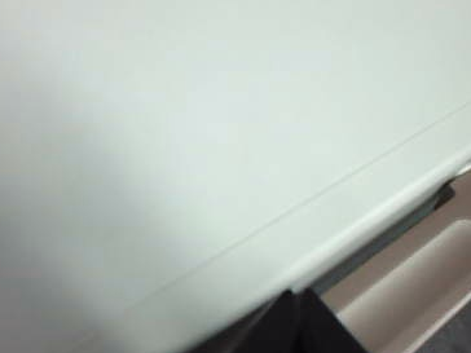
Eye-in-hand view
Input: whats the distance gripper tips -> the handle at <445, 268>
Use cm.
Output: 4.1
